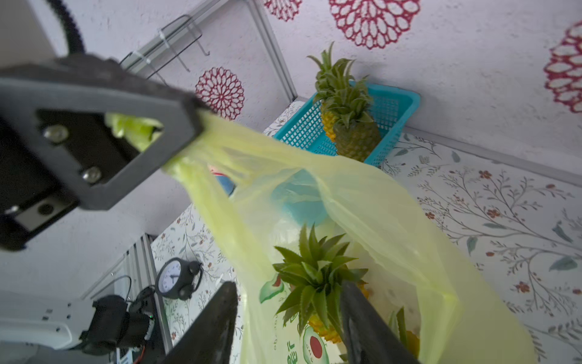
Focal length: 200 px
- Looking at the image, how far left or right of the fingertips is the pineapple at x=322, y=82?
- Right 2.7 inches.
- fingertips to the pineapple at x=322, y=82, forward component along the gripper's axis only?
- Approximately 16.6 inches.
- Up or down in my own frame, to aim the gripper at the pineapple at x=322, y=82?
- Up.
